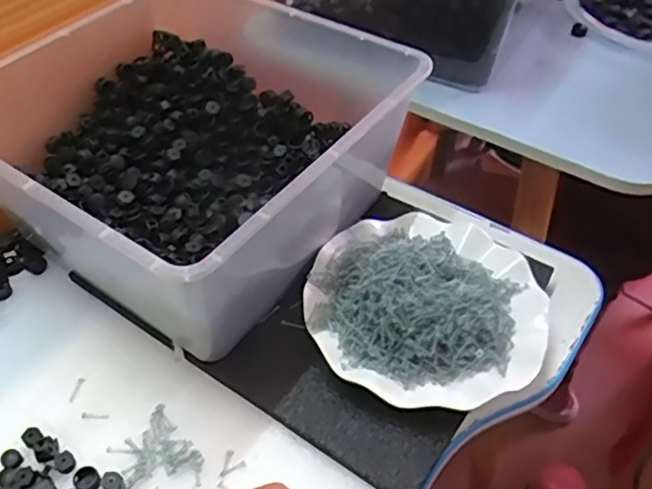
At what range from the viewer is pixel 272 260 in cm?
50.7

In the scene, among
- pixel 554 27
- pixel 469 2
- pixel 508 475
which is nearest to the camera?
pixel 469 2

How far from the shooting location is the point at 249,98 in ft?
2.116

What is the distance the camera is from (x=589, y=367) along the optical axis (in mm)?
1315

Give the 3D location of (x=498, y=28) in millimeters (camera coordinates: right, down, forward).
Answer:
(159, -199, 599)

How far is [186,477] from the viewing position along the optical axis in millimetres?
435

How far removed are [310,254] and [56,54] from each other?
288 millimetres

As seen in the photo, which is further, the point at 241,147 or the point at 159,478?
the point at 241,147

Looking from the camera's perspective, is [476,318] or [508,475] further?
[508,475]

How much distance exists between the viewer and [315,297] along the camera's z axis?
506mm

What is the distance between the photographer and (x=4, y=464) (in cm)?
43.6

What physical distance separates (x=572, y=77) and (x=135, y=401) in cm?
54.5

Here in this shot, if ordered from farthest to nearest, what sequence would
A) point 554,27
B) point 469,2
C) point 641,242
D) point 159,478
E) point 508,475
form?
point 508,475 → point 641,242 → point 554,27 → point 469,2 → point 159,478

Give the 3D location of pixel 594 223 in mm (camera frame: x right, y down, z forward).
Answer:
(359, -28, 875)

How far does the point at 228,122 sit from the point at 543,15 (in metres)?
0.399

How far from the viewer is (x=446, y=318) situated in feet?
1.528

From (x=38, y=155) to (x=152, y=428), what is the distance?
274mm

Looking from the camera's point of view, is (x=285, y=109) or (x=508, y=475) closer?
(x=285, y=109)

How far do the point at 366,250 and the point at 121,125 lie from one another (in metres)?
0.278

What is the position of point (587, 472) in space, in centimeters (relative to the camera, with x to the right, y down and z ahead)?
(47.2, 41.2, 118.2)

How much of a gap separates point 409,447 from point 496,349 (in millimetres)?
97

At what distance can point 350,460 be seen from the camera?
0.442 meters

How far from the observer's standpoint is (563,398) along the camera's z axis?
1185 millimetres
